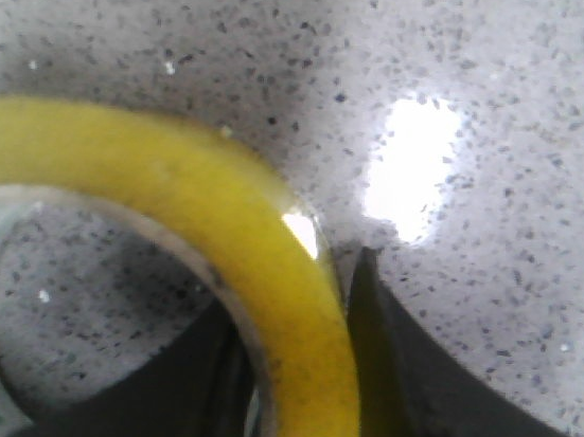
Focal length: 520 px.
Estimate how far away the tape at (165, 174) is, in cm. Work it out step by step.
True size ≈ 7.6 cm
Edge pixels: (42, 99), (359, 419)
Apparent size = sqrt((359 - 42)^2 + (419 - 99)^2) = 450 px
Distance = focal length * true size / apparent size = 520 * 7.6 / 450 = 8.8 cm
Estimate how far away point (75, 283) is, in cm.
13.7
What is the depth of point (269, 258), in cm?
8.9
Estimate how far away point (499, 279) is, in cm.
13.5
